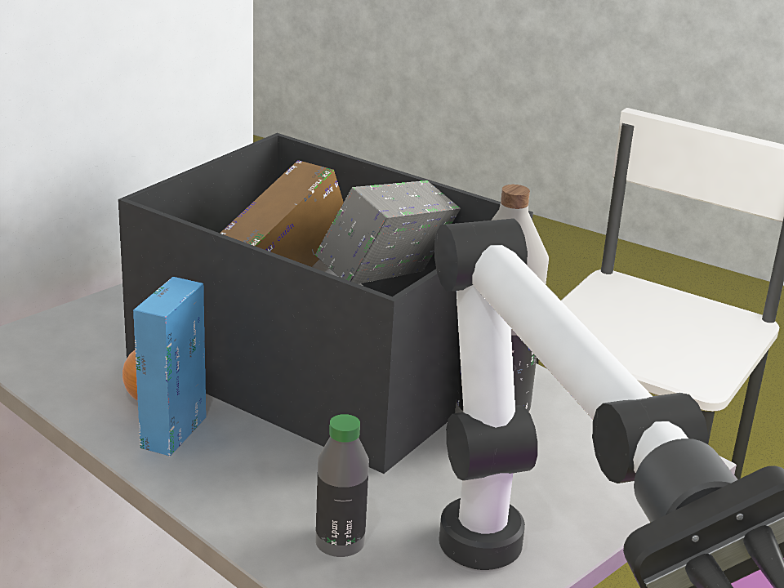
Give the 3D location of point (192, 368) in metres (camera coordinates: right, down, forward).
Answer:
(-0.227, 0.085, 1.442)

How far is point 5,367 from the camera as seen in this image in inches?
62.39

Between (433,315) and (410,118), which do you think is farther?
(410,118)

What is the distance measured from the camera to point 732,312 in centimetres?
278.7

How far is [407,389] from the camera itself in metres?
1.411

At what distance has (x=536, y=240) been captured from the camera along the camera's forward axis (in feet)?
4.543

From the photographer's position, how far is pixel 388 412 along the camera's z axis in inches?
54.72

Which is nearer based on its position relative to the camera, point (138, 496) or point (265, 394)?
point (138, 496)

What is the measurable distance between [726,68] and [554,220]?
2.626 feet

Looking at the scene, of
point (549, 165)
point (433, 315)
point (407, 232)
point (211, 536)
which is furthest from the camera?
point (549, 165)

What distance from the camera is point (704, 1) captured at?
3.748m

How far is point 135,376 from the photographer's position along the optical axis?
1489mm

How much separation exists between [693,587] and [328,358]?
60.2cm

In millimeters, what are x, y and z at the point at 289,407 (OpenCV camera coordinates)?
(-119, 132, 1477)

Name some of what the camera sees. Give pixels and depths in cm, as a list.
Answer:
- box (170, 364): 138.6 cm

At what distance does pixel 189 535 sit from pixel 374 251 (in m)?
0.393

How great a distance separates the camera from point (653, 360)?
2.583 m

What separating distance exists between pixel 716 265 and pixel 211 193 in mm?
2714
